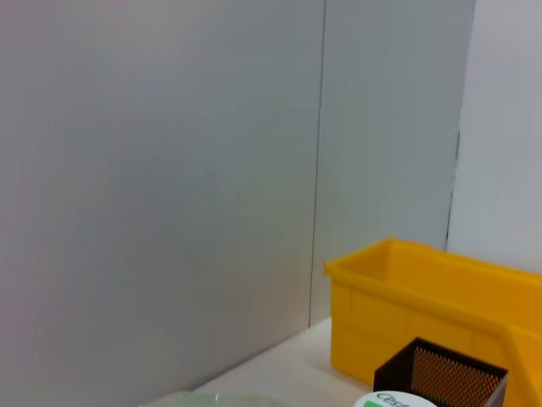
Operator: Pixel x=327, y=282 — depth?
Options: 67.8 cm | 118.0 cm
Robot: 67.8 cm
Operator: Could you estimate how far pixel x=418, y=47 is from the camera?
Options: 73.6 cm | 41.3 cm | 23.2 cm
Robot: 73.6 cm
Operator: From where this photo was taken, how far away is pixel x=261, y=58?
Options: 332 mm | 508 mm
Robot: 508 mm
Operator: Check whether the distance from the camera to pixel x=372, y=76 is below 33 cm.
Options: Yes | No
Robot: No
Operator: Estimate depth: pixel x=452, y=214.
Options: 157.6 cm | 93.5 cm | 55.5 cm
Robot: 93.5 cm
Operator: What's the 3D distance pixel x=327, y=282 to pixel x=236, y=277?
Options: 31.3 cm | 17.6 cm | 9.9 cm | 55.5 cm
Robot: 17.6 cm
